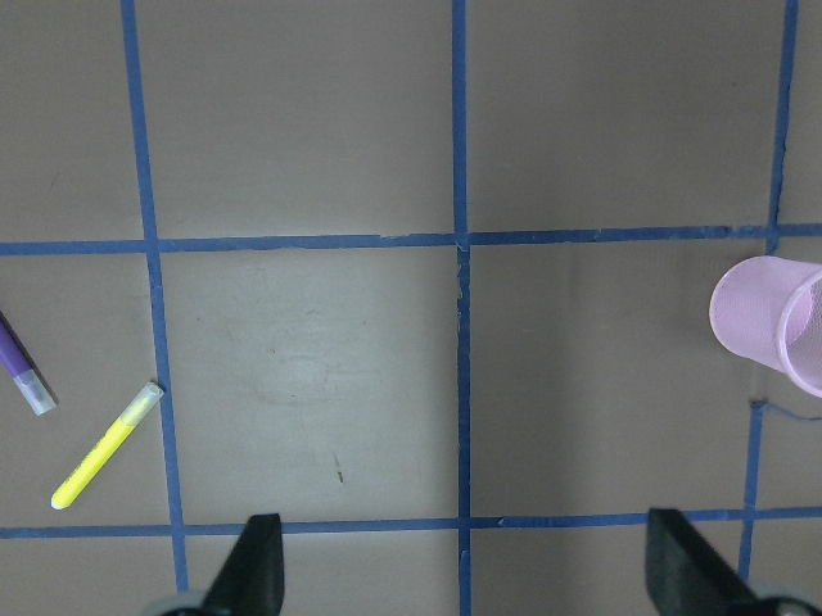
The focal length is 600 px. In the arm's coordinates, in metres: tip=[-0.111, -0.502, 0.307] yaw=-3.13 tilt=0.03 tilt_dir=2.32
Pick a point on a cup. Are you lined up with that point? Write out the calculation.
Cup: at (771, 321)
Going straight down, the gripper lands at: (425, 329)
Offset right in the image ≈ 0.222 m
Offset up in the image ≈ 0.014 m
Image right, in the arm's axes = (cos(yaw), sin(yaw)) = (cos(-3.13), sin(-3.13)) = (-1.000, -0.012)
Image up, in the arm's axes = (-sin(yaw), cos(yaw)) = (0.012, -1.000)
Move = offset right × image right + offset up × image up = 0.222 × (-1.000, -0.012) + 0.014 × (0.012, -1.000) = (-0.222, -0.017) m
New position = tip + move = (-0.111, -0.502) + (-0.222, -0.017) = (-0.333, -0.519) m
Length of the move = √((-0.222)² + (-0.017)²) = 0.223 m
Lined up (within 0.02 m)? 0.223 ≥ 0.02, so no
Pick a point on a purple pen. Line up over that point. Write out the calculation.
Purple pen: at (25, 370)
Going straight down, the gripper lands at: (425, 329)
Offset right in the image ≈ -0.318 m
Offset up in the image ≈ -0.024 m
Image right, in the arm's axes = (cos(yaw), sin(yaw)) = (cos(-3.13), sin(-3.13)) = (-1.000, -0.012)
Image up, in the arm's axes = (-sin(yaw), cos(yaw)) = (0.012, -1.000)
Move = offset right × image right + offset up × image up = -0.318 × (-1.000, -0.012) + (-0.024) × (0.012, -1.000) = (0.318, 0.028) m
New position = tip + move = (-0.111, -0.502) + (0.318, 0.028) = (0.207, -0.474) m
Length of the move = √(0.318² + 0.028²) = 0.319 m
Lined up already (within 0.02 m)? 0.319 ≥ 0.02, so no
